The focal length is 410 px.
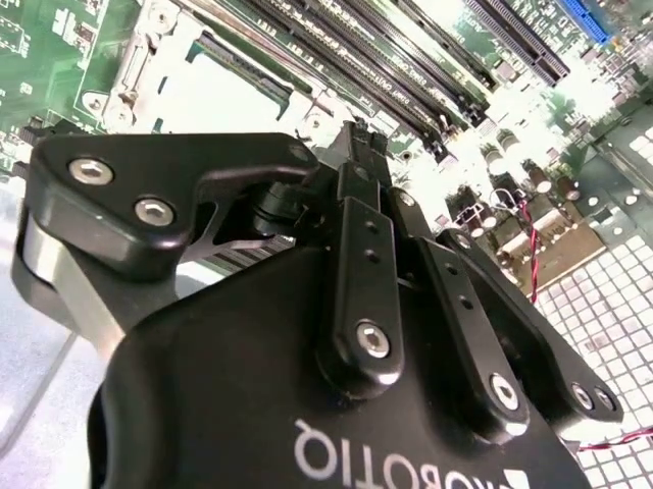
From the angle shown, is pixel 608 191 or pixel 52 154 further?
pixel 608 191

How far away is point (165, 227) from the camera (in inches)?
2.96

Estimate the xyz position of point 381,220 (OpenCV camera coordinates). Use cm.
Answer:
(1.5, -0.6, 10.7)

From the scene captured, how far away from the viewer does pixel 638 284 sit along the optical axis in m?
0.160

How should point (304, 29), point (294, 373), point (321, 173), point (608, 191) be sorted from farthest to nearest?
1. point (608, 191)
2. point (304, 29)
3. point (321, 173)
4. point (294, 373)

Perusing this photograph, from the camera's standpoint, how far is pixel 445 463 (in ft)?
0.219

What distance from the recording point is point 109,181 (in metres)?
0.076

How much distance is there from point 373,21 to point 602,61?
0.093 m

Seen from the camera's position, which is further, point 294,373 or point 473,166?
point 473,166

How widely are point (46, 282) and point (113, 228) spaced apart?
26 mm

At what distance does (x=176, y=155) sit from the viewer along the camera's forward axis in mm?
92

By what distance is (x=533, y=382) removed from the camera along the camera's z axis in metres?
0.097

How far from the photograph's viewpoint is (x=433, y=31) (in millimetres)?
152

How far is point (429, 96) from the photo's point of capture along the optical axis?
0.166 metres

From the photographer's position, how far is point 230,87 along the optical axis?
0.161 m

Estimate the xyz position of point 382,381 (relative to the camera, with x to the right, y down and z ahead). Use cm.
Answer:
(1.0, 2.3, 6.7)

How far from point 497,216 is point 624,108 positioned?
2.74 inches

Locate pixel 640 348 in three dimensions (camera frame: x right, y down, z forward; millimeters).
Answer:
(120, 40, 151)

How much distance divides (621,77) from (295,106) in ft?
0.437

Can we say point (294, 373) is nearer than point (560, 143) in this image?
Yes

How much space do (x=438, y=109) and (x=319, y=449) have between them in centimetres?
14.8

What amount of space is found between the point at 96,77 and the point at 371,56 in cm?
11.4

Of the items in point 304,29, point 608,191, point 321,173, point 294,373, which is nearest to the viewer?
point 294,373
